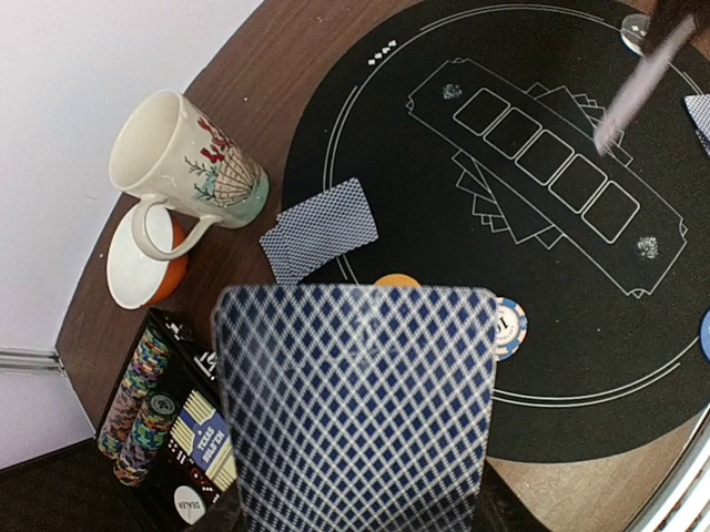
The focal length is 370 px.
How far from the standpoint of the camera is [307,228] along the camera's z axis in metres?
0.329

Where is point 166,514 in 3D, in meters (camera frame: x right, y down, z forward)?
(-0.220, 0.263, 0.315)

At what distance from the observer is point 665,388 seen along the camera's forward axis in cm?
21.1

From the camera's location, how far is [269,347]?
67mm

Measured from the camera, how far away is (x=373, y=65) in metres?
0.349

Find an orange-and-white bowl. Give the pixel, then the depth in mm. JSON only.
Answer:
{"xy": [139, 267], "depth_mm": 371}

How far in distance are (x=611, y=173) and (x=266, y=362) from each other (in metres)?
0.306

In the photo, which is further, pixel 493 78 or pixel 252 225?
pixel 252 225

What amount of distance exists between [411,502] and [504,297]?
223 mm

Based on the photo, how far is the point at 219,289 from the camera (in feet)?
1.185

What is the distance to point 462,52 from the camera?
0.319 m

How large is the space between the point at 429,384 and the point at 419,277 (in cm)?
22.7

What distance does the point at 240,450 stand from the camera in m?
0.066

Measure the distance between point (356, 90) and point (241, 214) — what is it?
0.562ft

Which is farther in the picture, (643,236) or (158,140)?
(158,140)

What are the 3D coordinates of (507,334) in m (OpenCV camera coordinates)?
(0.100, 0.041, 0.249)

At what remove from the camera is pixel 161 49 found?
1.297 feet

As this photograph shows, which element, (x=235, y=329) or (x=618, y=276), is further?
(x=618, y=276)
